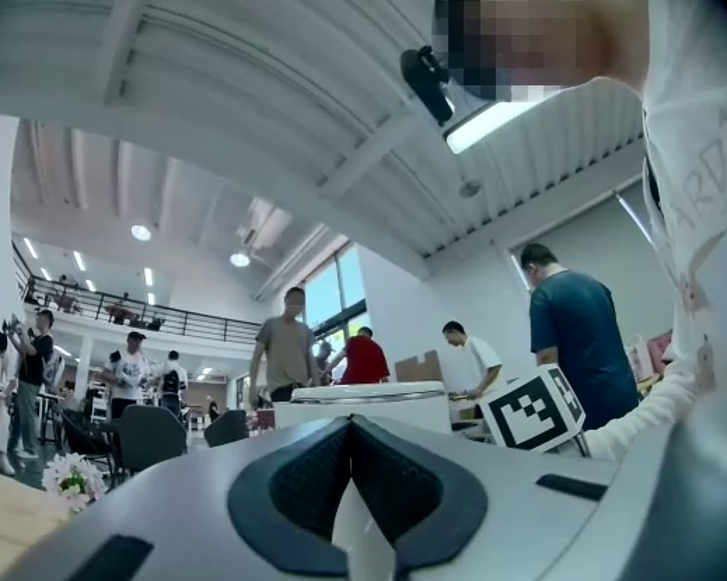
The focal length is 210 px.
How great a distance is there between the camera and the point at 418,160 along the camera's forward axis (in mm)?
1787

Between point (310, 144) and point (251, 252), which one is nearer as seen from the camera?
point (310, 144)

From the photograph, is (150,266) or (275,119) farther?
(150,266)

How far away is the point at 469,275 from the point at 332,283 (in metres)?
3.102

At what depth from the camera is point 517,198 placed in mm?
2333

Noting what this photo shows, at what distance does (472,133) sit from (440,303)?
2.148m

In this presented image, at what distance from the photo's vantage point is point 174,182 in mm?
3627

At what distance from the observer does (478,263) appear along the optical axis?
107.55 inches

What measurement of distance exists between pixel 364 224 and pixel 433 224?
978 millimetres

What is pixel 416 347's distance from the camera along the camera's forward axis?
3025 mm

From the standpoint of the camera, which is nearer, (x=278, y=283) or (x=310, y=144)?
(x=310, y=144)

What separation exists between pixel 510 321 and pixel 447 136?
2.137m

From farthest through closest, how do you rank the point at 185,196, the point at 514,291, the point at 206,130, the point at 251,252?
the point at 251,252 > the point at 185,196 > the point at 514,291 > the point at 206,130

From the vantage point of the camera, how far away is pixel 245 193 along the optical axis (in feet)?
14.787

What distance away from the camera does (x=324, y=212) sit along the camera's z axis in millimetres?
1826

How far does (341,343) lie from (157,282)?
576.4 centimetres

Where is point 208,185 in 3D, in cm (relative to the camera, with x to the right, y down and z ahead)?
(-362.6, -262.1, 404.2)

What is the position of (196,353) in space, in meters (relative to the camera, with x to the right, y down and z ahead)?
(-4.435, 1.631, 4.471)

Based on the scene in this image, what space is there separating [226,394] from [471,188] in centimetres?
801.1

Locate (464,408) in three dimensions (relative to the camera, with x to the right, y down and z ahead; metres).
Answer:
(1.327, 1.476, 2.367)

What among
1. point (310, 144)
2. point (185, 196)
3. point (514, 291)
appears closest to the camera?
point (310, 144)

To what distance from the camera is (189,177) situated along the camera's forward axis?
3688 millimetres

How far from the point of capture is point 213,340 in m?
4.879
